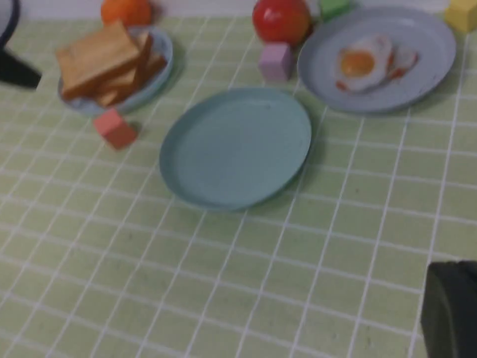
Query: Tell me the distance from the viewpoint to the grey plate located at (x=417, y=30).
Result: 22.3 inches
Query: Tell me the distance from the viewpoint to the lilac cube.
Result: 22.2 inches
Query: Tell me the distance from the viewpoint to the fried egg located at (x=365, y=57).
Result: 21.6 inches
